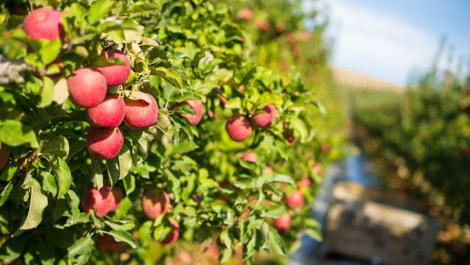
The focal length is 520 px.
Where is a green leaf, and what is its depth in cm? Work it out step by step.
Position in the image: (35, 207)
Endpoints: (29, 229), (38, 183)
Size in pixels = sqrt((38 - 29)^2 + (229 - 183)^2) = 47 px
True size: about 9.3 cm
Depth = focal length * true size / size in pixels = 520 * 9.3 / 47 = 102.9 cm
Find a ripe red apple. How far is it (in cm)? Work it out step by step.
Position in the image: (87, 87)
Endpoints: (69, 77), (104, 98)
Size in pixels = sqrt((104 - 69)^2 + (98 - 77)^2) = 41 px
True size: about 7.1 cm
Depth = focal length * true size / size in pixels = 520 * 7.1 / 41 = 90.0 cm
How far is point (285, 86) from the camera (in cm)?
152.0
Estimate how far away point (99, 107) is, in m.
0.93
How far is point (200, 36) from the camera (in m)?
1.49
